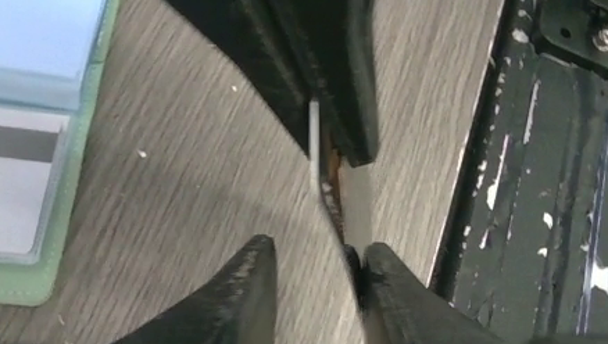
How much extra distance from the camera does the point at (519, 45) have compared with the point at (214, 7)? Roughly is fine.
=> ~22 centimeters
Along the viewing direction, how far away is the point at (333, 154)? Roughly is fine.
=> ~12 centimeters
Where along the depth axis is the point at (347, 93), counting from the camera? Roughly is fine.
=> ~11 centimeters
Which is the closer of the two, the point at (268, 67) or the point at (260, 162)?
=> The point at (268, 67)
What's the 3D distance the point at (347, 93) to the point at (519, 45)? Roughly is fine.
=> ~23 centimeters
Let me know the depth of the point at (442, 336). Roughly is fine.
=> ~8 centimeters
